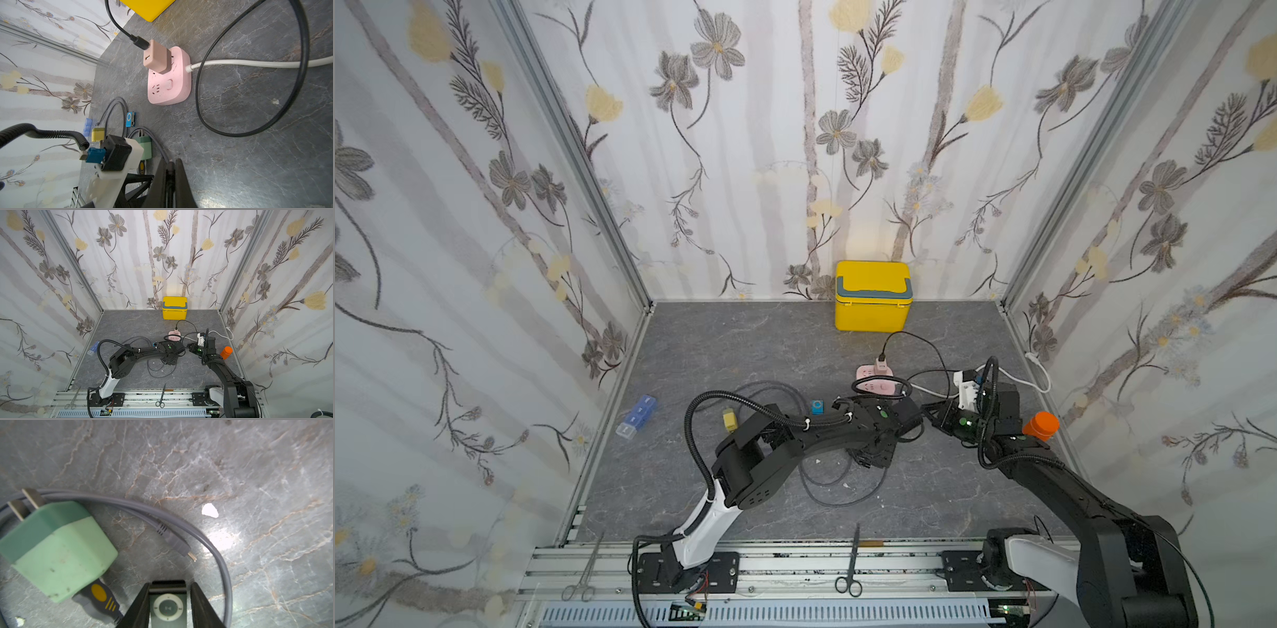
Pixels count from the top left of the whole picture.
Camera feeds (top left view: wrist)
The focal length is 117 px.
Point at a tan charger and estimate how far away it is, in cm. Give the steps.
Position in the image: (156, 57)
Edge pixels: (144, 50), (171, 64)
Apparent size = √((171 − 144)² + (64 − 50)²) = 30 px
True size ≈ 5.1 cm
Distance = focal length × true size ÷ apparent size = 117 × 5.1 ÷ 30 = 19.9 cm
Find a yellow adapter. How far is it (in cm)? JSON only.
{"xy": [98, 134], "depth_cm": 45.1}
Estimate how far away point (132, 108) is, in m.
0.353
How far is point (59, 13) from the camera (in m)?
0.513
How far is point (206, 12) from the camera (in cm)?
21.7
